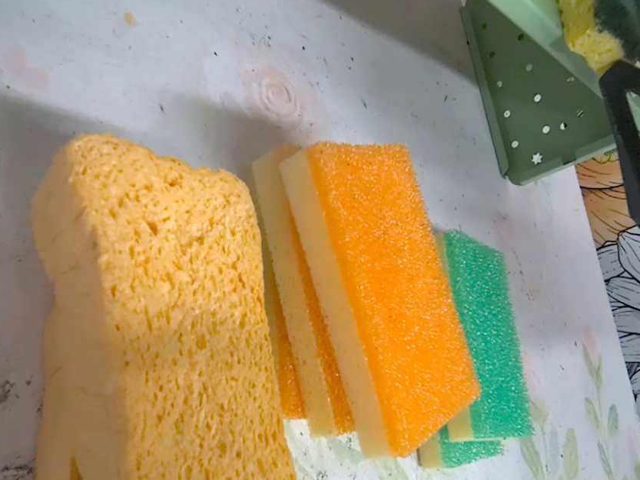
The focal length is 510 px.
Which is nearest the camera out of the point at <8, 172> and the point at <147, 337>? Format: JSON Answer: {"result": "point at <147, 337>"}
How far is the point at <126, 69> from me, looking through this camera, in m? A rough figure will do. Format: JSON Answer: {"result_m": 0.23}
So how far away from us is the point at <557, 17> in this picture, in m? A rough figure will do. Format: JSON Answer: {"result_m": 0.27}
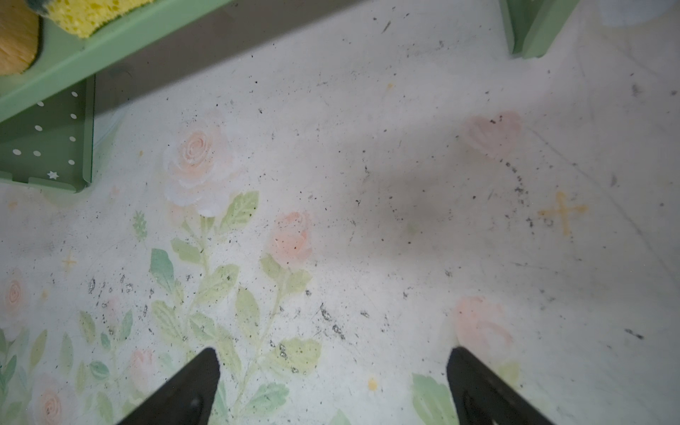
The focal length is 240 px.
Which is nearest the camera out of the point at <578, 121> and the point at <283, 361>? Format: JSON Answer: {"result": "point at <578, 121>"}
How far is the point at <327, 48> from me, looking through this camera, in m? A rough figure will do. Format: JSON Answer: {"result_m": 0.22}
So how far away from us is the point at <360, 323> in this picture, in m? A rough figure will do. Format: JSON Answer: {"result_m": 0.19}
